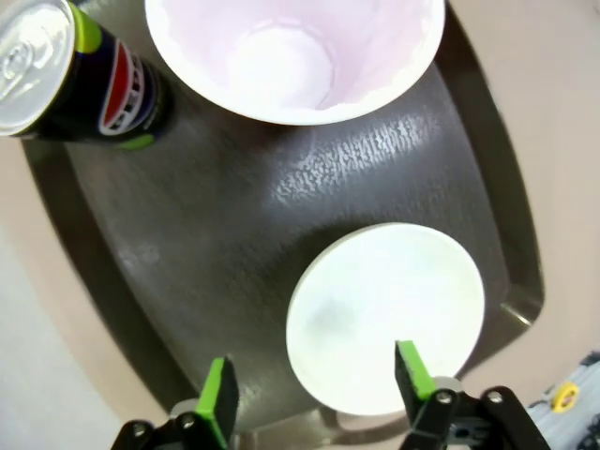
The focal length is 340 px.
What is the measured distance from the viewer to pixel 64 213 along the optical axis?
17.3cm

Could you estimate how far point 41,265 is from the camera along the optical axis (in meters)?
0.182

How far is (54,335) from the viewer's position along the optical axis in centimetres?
19.2

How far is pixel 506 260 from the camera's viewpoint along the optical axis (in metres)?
0.228

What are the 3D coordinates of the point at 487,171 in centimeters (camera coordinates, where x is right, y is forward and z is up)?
(13.8, 21.1, 4.3)

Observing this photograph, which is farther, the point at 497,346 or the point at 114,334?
the point at 497,346

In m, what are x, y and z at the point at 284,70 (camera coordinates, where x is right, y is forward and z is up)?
(-0.005, 0.183, 0.094)

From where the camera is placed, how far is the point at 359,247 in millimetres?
179

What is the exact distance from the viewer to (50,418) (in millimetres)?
202

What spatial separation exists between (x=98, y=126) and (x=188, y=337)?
0.465 feet

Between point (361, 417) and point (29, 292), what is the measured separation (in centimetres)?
26.0

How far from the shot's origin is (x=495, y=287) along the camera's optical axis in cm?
23.3

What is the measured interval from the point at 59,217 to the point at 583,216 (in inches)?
17.61

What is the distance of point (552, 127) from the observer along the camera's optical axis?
0.232m

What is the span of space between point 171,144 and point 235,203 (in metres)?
0.051
